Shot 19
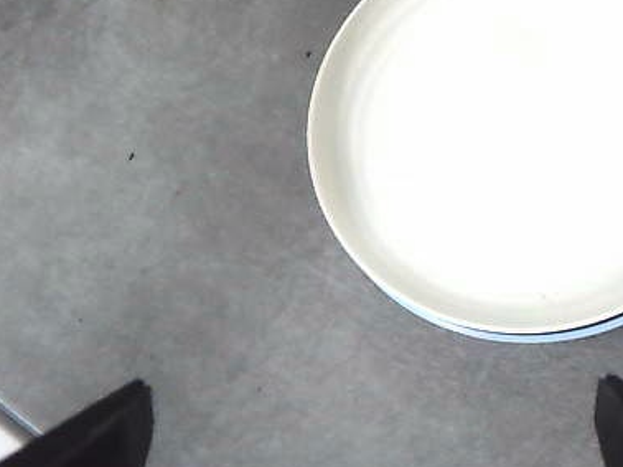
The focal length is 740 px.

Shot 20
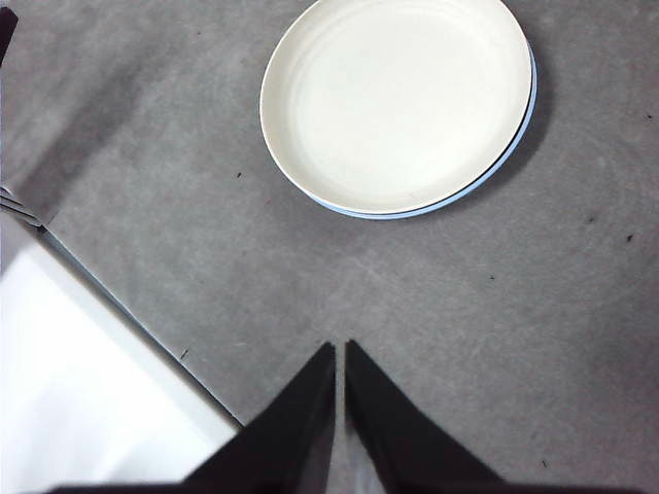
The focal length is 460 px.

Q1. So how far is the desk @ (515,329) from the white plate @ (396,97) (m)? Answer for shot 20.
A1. Approximately 0.20 m

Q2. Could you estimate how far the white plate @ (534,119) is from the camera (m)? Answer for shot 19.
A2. Approximately 0.36 m

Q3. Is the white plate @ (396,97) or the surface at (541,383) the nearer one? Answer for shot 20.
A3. The surface at (541,383)

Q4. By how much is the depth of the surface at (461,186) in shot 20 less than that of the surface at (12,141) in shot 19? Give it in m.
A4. 0.17 m

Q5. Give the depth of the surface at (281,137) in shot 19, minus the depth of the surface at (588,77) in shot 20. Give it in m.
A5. 0.08 m

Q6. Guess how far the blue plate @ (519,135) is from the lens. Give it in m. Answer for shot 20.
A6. Approximately 0.32 m

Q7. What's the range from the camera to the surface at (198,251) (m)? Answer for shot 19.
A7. Approximately 0.41 m

